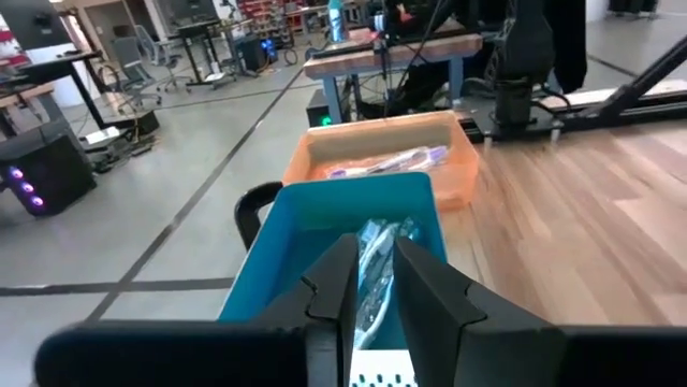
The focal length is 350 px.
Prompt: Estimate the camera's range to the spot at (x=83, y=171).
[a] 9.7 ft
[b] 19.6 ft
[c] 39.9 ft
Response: a

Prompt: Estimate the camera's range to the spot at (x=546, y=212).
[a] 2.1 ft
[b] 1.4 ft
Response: b

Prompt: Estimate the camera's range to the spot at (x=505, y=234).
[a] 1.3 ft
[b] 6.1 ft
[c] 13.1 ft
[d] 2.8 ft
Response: a

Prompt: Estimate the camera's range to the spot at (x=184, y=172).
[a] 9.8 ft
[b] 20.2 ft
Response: a

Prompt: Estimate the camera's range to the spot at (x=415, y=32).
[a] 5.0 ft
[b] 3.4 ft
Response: a

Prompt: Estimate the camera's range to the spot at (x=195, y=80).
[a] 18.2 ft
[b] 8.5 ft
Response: a

